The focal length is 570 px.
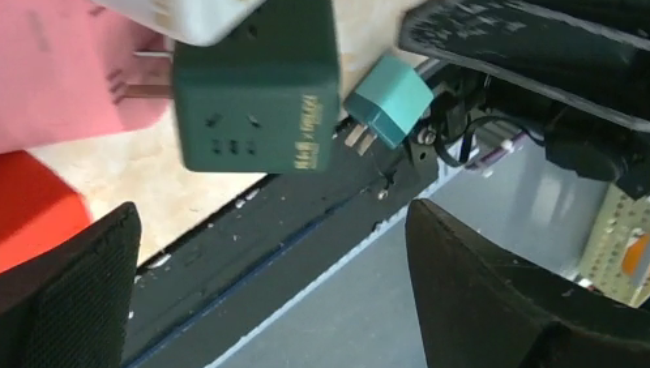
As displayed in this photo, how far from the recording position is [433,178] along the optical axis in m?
0.466

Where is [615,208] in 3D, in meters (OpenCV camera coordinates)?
(0.365, 0.029, 0.747)

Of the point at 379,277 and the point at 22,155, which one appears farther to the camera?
the point at 379,277

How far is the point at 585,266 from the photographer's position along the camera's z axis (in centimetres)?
82.1

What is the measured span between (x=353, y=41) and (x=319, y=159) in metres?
0.150

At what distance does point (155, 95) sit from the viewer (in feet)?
0.731

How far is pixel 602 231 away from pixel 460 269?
2.450 feet

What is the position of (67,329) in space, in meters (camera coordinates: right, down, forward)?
(-0.042, 0.024, 0.091)

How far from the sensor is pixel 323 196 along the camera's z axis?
394 millimetres

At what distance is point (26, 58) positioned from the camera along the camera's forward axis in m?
0.162

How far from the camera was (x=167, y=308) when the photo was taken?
0.358 meters

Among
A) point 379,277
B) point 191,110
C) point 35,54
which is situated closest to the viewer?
point 35,54

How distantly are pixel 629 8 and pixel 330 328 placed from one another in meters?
0.384

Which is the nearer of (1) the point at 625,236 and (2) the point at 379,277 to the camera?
(2) the point at 379,277

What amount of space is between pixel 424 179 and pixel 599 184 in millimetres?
377

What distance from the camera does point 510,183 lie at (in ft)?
1.864

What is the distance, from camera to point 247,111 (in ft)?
0.611

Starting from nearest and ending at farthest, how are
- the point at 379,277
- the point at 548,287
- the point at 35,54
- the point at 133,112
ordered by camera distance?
1. the point at 548,287
2. the point at 35,54
3. the point at 133,112
4. the point at 379,277

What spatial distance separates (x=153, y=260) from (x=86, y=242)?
23.2cm

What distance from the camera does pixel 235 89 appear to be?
17.9 centimetres

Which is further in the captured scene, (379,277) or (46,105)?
(379,277)

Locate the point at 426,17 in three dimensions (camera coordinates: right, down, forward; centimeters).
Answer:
(3.2, -5.3, 17.8)
